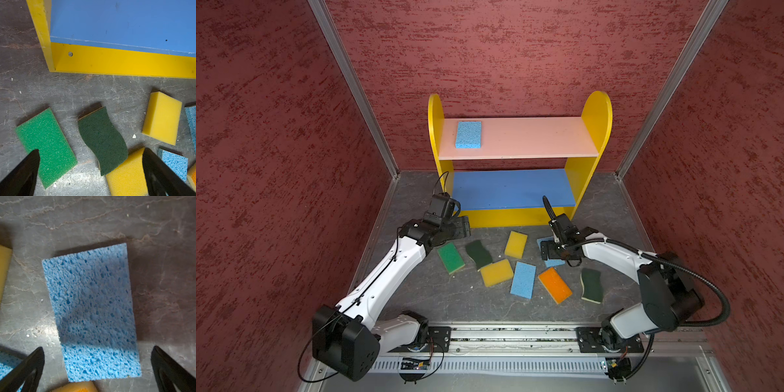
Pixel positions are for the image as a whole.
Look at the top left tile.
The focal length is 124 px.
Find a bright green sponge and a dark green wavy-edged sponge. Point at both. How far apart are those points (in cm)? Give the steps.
Bright green sponge: pixel (48, 145), depth ≈ 22.7 cm
Dark green wavy-edged sponge: pixel (101, 139), depth ≈ 24.6 cm
Gap across the image ≈ 10.0 cm
Depth gap = 24.6 − 22.7 = 1.9 cm
Straight-line distance = √(gap across the image² + depth gap²) = √(10.0² + 1.9²) = 10.2 cm
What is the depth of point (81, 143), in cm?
26.1
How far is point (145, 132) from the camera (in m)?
0.28
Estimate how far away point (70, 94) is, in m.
0.27
